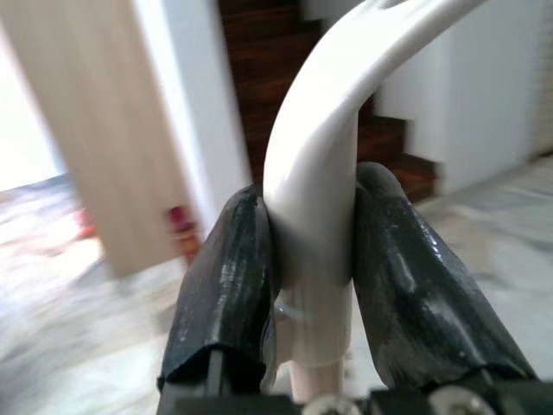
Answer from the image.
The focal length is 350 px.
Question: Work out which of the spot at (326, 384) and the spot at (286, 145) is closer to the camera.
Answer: the spot at (286, 145)

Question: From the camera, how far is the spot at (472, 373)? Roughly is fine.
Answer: 7 centimeters

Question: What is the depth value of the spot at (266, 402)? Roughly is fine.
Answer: 7 centimeters

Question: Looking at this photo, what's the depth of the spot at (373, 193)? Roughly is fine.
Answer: 7 centimeters

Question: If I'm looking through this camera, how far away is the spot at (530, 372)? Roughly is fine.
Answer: 8 centimeters

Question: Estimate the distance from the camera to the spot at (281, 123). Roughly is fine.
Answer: 7 centimeters

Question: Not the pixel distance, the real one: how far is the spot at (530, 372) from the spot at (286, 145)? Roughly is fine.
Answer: 7 centimeters

